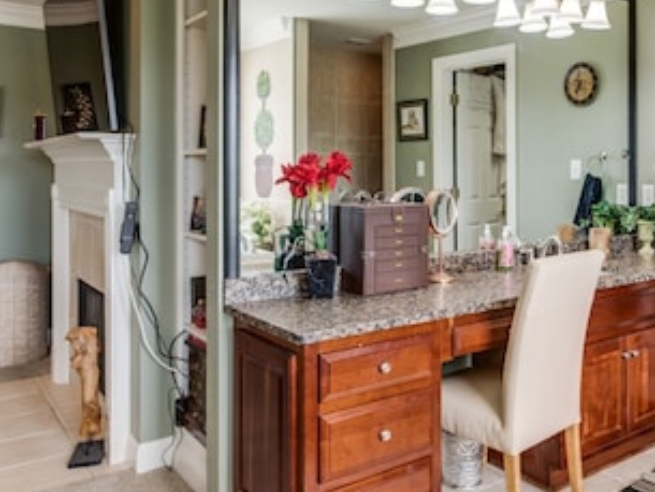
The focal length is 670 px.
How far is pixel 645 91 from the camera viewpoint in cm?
339

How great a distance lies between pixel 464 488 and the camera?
2717 millimetres

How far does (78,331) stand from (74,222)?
91cm

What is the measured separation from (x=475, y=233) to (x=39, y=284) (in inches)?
127

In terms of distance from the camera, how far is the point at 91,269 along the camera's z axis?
3624mm

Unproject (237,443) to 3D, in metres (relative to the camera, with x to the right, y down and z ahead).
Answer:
(-0.28, 0.65, 2.42)

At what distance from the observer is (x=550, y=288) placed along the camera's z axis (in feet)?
7.07

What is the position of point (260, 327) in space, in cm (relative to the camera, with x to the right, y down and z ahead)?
(-19, 24, 219)

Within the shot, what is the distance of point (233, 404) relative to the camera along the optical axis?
2432mm

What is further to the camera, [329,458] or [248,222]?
[248,222]

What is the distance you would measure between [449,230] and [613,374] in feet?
2.96

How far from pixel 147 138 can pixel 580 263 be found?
6.05ft

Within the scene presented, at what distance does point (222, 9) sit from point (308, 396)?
1.30 metres

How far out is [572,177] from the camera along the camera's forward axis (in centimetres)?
338

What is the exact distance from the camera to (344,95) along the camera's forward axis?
267 centimetres

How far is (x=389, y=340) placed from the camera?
2.10 m

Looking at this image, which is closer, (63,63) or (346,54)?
(346,54)

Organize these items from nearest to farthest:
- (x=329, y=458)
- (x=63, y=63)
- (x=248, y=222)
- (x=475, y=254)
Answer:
(x=329, y=458), (x=248, y=222), (x=475, y=254), (x=63, y=63)

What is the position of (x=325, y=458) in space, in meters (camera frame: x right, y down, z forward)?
(0.01, 0.60, 2.02)

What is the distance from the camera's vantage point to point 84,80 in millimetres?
3236

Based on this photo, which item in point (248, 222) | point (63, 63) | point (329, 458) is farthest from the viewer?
point (63, 63)

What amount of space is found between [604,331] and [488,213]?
756mm

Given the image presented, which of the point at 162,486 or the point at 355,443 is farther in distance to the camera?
the point at 162,486
